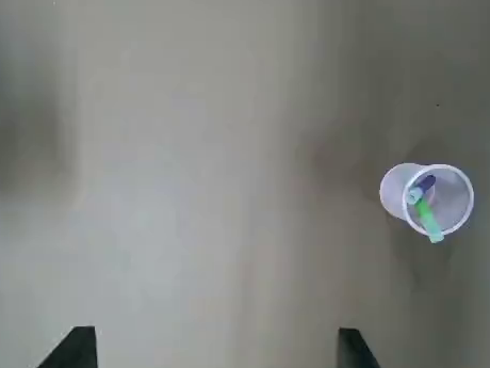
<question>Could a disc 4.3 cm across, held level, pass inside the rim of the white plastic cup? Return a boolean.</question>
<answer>true</answer>
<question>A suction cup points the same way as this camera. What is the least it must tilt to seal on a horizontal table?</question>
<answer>approx. 7°</answer>
